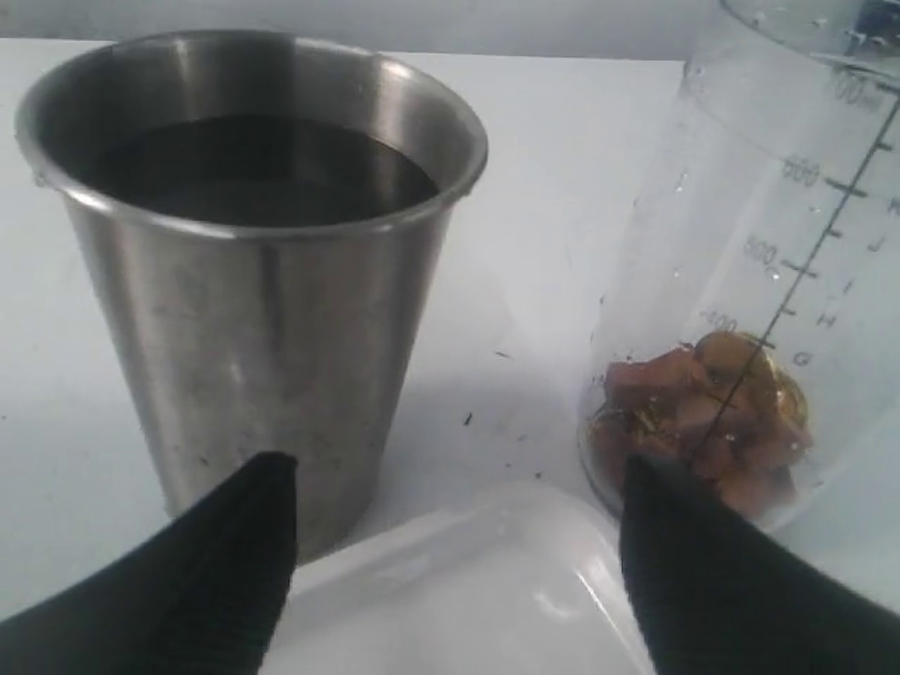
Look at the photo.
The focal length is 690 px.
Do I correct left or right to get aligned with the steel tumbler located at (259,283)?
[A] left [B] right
A
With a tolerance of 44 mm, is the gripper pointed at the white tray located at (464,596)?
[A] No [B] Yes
A
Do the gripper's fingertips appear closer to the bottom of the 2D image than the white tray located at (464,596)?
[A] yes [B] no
B
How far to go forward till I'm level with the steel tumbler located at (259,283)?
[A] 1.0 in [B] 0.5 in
B
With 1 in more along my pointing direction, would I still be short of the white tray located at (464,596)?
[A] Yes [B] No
A
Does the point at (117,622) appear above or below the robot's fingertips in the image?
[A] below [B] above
A
